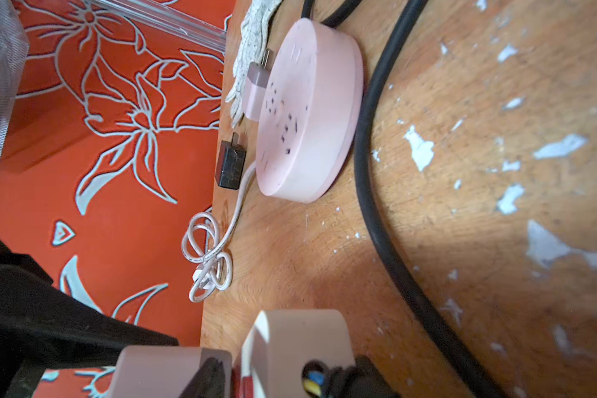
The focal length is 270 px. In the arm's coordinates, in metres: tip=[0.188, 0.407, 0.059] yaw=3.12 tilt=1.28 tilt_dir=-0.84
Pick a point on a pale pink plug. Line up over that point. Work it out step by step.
Pale pink plug: at (154, 383)
Spot straight below the gripper: (287, 371)
Gap right in the image ≈ -0.025 m
Gap up in the image ≈ -0.006 m
Image right, in the arm's axes = (cos(yaw), sin(yaw)) = (cos(3.12), sin(3.12)) = (-1.000, 0.022)
Image up, in the arm's axes = (-sin(yaw), cos(yaw)) = (-0.022, -1.000)
Move = gap right * image right + gap up * image up = -0.025 * (-1.000, 0.022) + (-0.006) * (-0.022, -1.000) = (0.025, 0.005) m
New position = tip + move = (0.188, 0.407) + (0.025, 0.005) = (0.213, 0.412) m
Length of the move = sqrt(0.025^2 + 0.005^2) = 0.025 m
Already lined up (within 0.02 m)? 0.025 >= 0.02, so no
